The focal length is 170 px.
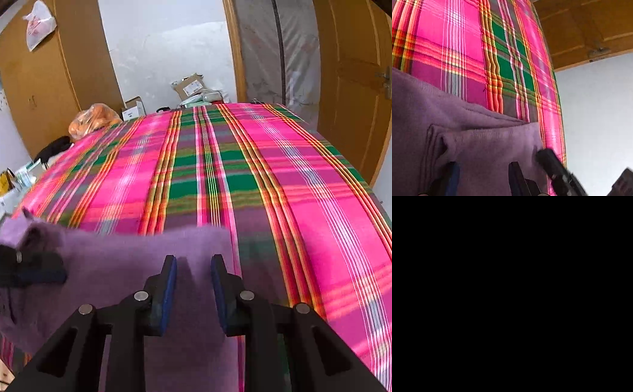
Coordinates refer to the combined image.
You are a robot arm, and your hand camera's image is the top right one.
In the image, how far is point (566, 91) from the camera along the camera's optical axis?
1428mm

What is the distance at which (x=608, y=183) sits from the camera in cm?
104.3

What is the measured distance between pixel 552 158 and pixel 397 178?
0.580ft

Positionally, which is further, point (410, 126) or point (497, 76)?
point (497, 76)

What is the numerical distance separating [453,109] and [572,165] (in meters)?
1.353

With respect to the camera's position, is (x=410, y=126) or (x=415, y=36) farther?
(x=415, y=36)

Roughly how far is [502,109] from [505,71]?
66mm

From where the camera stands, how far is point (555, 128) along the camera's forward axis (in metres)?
0.400

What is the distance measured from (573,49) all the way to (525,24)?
930 millimetres

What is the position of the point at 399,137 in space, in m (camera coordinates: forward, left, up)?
(0.092, 0.077, -0.025)

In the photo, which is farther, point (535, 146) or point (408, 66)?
point (535, 146)

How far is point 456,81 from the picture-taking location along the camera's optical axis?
16.3cm

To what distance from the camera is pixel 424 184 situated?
97 millimetres

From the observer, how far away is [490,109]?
0.198 meters

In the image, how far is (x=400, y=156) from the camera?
0.090 m

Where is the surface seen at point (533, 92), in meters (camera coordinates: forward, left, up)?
(0.326, -0.042, 0.012)

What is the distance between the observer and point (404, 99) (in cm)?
9.6
